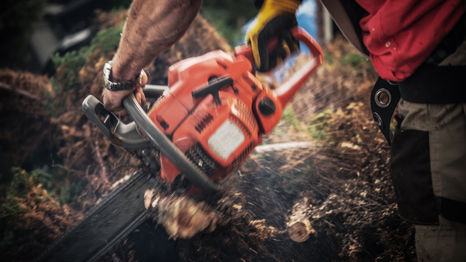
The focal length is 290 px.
the wristwatch at x=118, y=84 width (real) ... 6.9 cm
the chainsaw at x=207, y=115 physical width ... 24.3 cm
sensor-to-wristwatch at x=118, y=84 distance ... 52.3 cm
